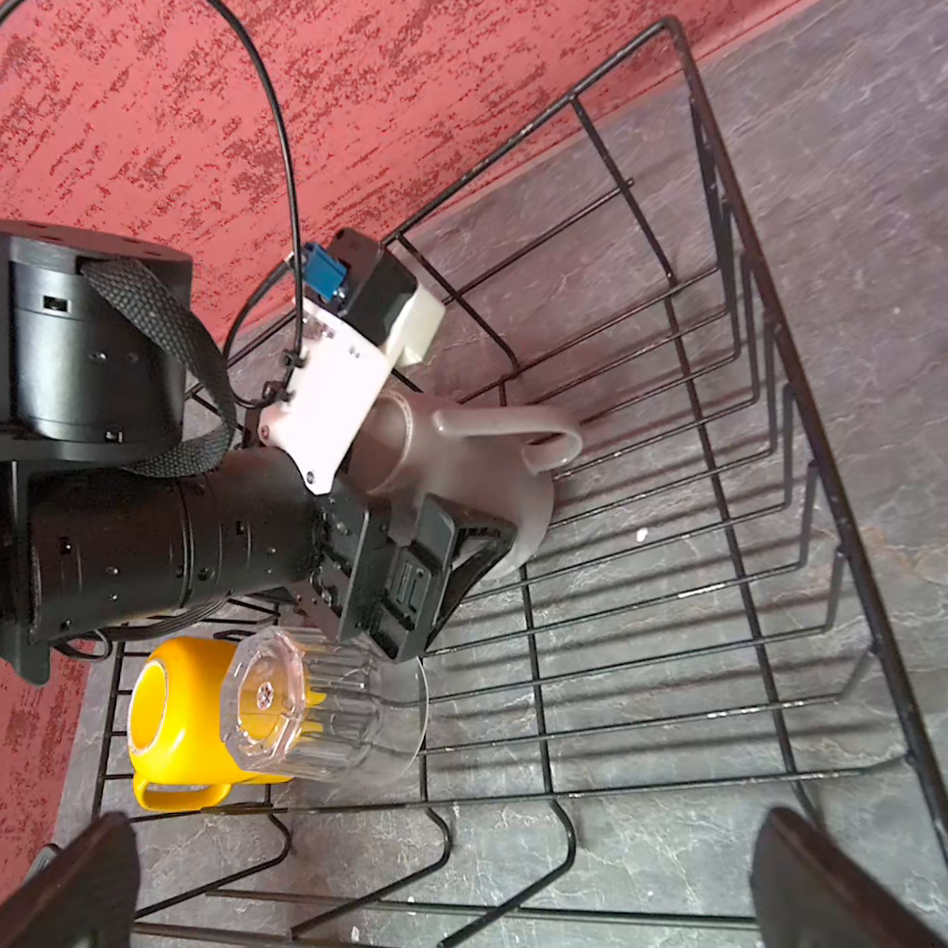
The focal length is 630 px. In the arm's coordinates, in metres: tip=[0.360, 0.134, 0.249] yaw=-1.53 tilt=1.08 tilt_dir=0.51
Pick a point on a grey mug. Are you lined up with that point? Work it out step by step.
Grey mug: pixel (466, 460)
Where the gripper would land if it went straight down: (817, 831)
Error right in the image ≈ -0.091 m
Error up in the image ≈ 0.145 m
Image right, in the arm's axes = (cos(yaw), sin(yaw)) = (cos(-1.53), sin(-1.53)) = (0.041, -0.999)
Image up, in the arm's axes = (-sin(yaw), cos(yaw)) = (0.999, 0.041)
Move = error right × image right + error up × image up = -0.091 × (0.041, -0.999) + 0.145 × (0.999, 0.041) = (0.141, 0.097) m
Goal = tip + move = (0.360, 0.134) + (0.141, 0.097) = (0.501, 0.231) m
Length of the move = √(0.141² + 0.097²) = 0.171 m
Lined up (within 0.02 m)? 0.171 ≥ 0.02, so no
